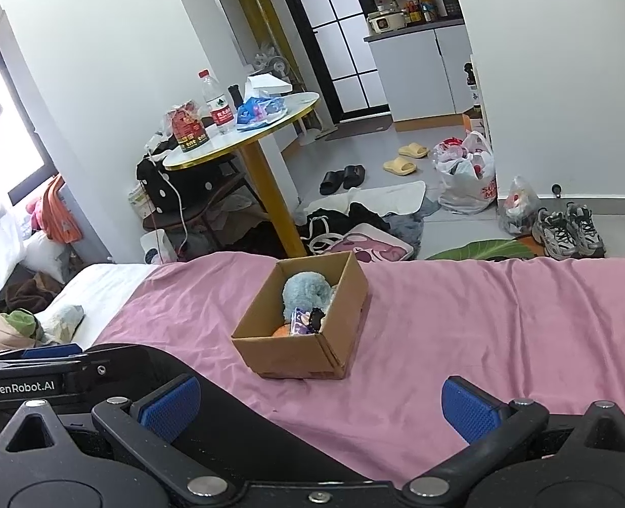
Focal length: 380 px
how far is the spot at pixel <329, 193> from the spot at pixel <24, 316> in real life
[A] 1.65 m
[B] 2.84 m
[A]
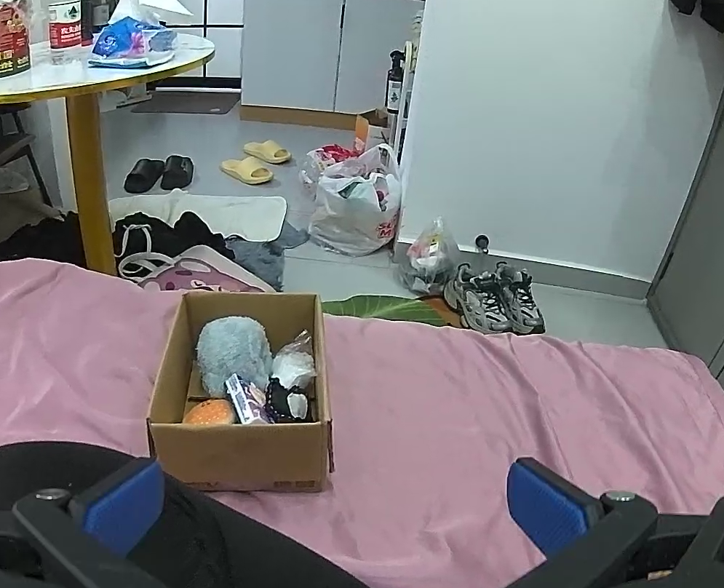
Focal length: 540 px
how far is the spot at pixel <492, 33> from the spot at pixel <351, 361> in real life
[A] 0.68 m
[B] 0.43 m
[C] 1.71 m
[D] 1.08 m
[D]
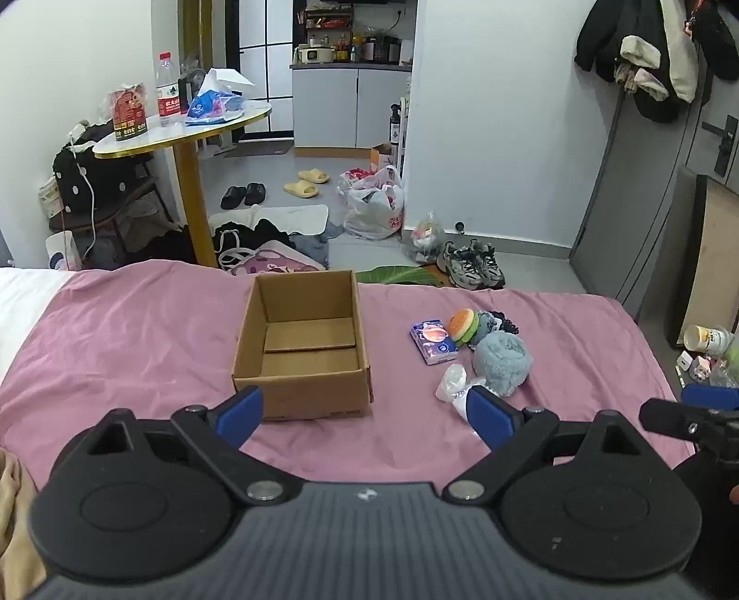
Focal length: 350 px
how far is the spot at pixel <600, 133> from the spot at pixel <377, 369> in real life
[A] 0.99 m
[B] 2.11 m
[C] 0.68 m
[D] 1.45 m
[D]
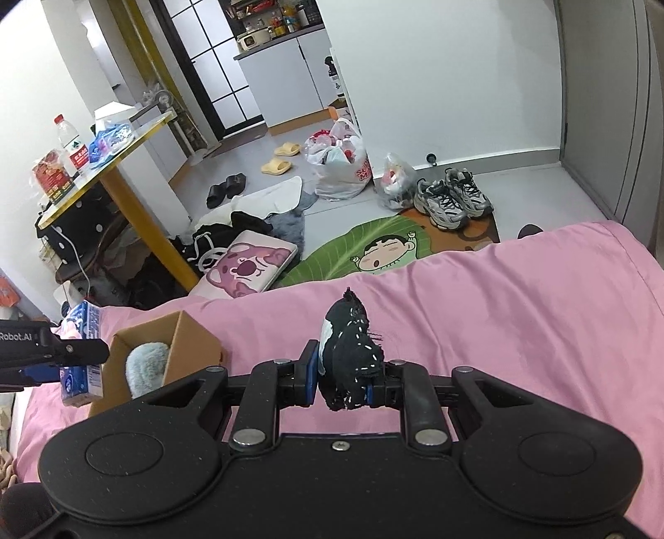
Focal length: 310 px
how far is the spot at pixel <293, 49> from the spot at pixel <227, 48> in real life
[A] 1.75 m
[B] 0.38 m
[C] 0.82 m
[C]
